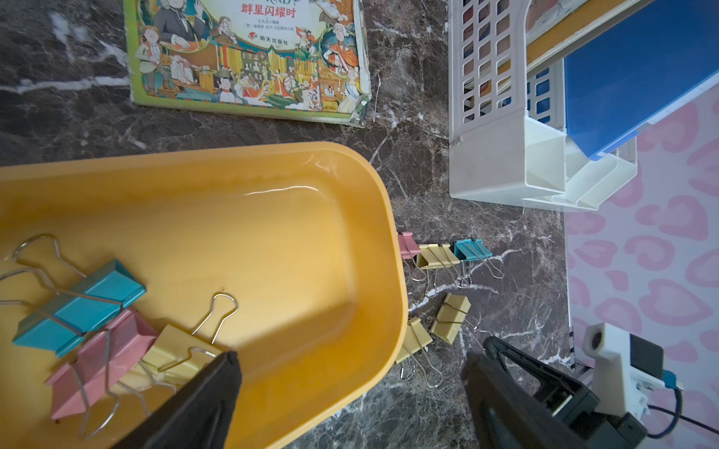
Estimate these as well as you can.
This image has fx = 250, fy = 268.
1. is the storage box at (273, 240) behind the yellow clip at (172, 347) depth-wise
Return a boolean.
True
2. distance from pixel (288, 203) to the storage box at (273, 240)?
About 1.3 inches.
3. Find the distance between pixel (228, 170) and the camera.
About 6.1 inches.
4. Which of pixel (104, 420) and pixel (317, 65) is at the front, depth-wise?
Pixel (104, 420).
5. depth check: pixel (161, 91) beyond pixel (342, 338)? Return a boolean.
False
6. Is pixel (288, 203) nearer than 4.9 inches to the camera or not? Return a boolean.
False
